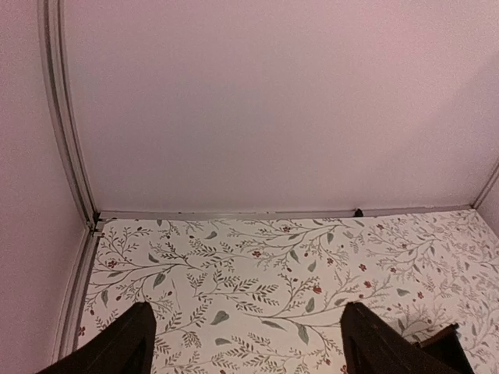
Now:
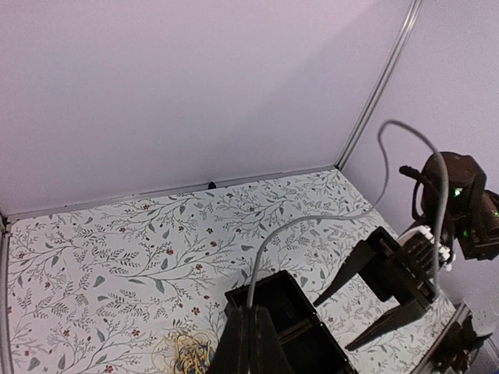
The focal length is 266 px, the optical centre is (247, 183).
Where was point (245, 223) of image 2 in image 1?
[400, 262]
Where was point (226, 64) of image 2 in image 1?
[404, 66]
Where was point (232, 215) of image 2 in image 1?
[385, 251]
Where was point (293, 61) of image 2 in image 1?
[462, 77]
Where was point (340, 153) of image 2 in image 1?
[477, 192]
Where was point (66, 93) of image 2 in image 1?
[215, 64]
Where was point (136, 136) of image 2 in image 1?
[292, 138]
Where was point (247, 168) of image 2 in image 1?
[396, 198]
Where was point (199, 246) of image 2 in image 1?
[352, 286]
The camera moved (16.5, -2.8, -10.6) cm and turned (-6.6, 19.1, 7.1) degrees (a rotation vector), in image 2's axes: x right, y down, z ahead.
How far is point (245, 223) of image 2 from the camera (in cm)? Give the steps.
Match in image 1: (400, 262)
Lens distortion: too large to triangulate
Depth ≈ 69.4 cm
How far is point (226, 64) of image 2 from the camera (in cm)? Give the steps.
Match in image 1: (404, 66)
Lens distortion: too large to triangulate
Depth ≈ 55.0 cm
